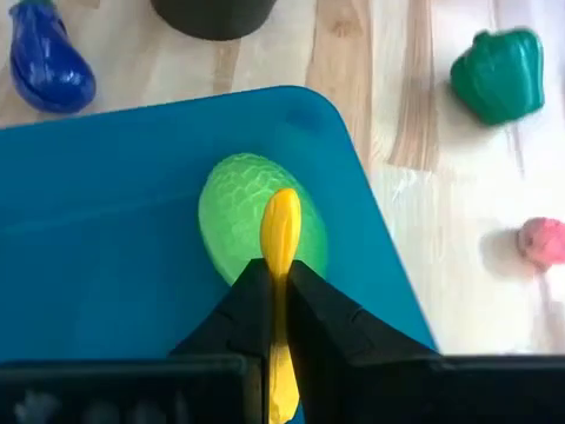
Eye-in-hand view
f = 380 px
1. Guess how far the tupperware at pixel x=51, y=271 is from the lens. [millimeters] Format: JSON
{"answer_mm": 163}
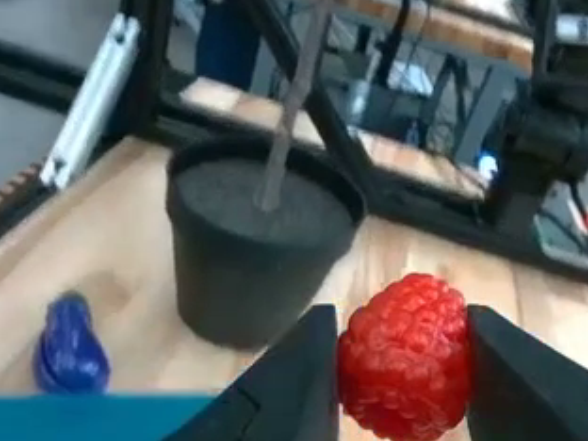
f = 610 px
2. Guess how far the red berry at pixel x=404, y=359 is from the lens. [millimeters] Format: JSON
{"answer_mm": 91}
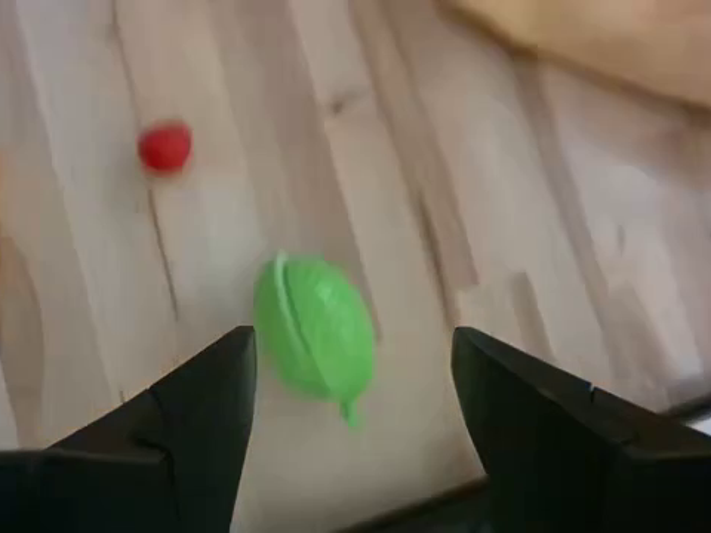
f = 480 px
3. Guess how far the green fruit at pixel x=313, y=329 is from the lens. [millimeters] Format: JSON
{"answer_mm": 201}
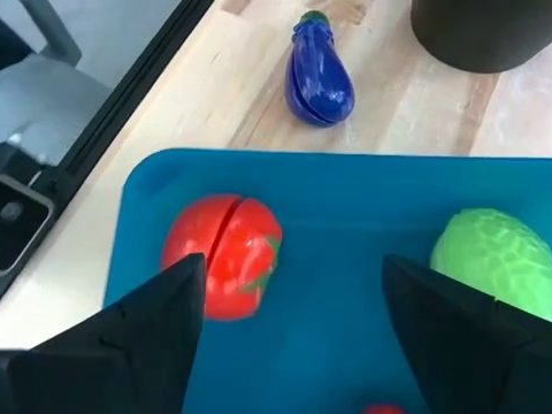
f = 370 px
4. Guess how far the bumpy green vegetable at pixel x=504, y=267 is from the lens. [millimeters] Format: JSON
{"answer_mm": 142}
